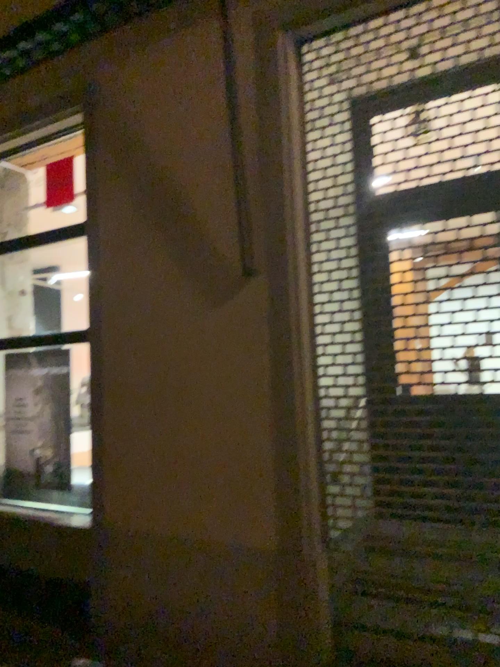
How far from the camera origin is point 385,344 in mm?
3086

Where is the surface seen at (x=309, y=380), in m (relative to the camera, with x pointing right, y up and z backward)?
(0.35, -0.31, -3.22)

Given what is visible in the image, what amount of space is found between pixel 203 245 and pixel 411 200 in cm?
129

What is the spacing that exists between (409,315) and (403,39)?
1591 millimetres

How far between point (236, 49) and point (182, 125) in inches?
22.7

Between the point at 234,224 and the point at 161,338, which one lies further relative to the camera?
the point at 161,338

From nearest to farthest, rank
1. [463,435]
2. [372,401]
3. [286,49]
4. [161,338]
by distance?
1. [463,435]
2. [372,401]
3. [286,49]
4. [161,338]

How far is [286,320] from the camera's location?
328 cm

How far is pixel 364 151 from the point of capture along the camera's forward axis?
3203mm

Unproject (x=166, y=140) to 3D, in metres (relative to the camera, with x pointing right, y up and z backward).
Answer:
(-0.55, 1.24, -3.75)

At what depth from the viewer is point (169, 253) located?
369 cm

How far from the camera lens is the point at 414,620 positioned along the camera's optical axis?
2.94 m

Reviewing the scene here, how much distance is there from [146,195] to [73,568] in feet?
8.67

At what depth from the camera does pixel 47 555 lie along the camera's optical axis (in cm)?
403

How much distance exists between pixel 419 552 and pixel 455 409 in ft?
2.57

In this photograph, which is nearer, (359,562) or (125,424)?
(359,562)

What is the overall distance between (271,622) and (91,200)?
3031mm

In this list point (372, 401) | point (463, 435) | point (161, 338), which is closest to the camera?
point (463, 435)

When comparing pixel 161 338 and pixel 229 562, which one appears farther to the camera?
pixel 161 338

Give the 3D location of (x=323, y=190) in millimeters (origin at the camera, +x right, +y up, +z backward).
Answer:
(442, 812, -3344)

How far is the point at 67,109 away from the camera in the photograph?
14.3 feet

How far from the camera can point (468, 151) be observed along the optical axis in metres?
2.92

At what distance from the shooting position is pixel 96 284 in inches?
157
